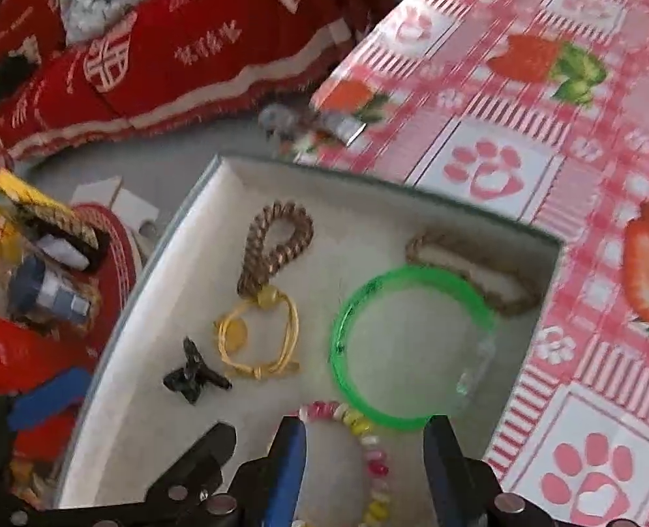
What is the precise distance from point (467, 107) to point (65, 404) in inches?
12.02

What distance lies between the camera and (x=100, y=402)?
0.216 m

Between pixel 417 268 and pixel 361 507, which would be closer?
pixel 361 507

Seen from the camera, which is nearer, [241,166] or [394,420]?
[394,420]

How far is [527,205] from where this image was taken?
200 mm

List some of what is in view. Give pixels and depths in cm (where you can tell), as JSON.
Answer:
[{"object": "green bangle", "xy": [406, 346]}, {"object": "braided band", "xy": [471, 268]}, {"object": "white tray", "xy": [145, 288], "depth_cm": 23.2}, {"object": "brown coil tie", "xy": [276, 252]}, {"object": "yellow hair tie", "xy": [259, 333]}]

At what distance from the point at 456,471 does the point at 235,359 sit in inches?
6.13

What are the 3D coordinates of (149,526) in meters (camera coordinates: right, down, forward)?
(-0.039, 0.054, 0.066)

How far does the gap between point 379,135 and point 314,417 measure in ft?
0.603

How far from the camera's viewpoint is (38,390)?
0.163 meters

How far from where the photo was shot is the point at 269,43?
0.894 m

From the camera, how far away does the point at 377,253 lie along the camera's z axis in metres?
0.212

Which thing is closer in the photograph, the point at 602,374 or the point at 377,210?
the point at 602,374

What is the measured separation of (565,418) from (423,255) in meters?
0.107

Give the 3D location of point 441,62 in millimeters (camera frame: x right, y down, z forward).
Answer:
(85, -160, 275)

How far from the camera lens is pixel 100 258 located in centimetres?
63.6

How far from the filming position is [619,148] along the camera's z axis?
192 millimetres

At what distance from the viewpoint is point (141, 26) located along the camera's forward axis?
0.941m
